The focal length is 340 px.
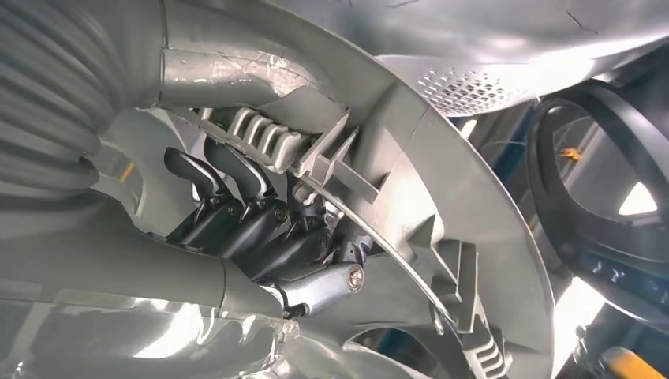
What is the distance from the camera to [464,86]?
210 mm

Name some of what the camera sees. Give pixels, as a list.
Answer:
- wheel cover (442, 181)
